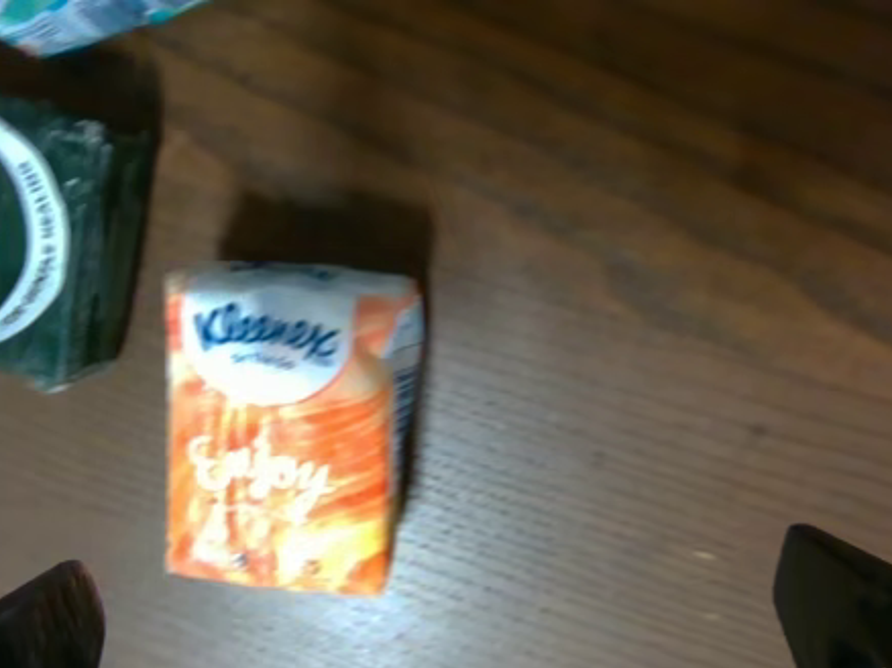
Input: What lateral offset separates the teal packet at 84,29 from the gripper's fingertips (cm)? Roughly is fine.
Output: 7 centimetres to the left.
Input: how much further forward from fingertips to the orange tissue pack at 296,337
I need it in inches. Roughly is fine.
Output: About 2 inches.
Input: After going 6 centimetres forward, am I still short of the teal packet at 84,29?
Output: Yes.
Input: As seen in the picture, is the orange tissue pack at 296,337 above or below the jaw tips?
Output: Above.
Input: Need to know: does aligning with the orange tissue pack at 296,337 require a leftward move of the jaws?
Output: Yes.
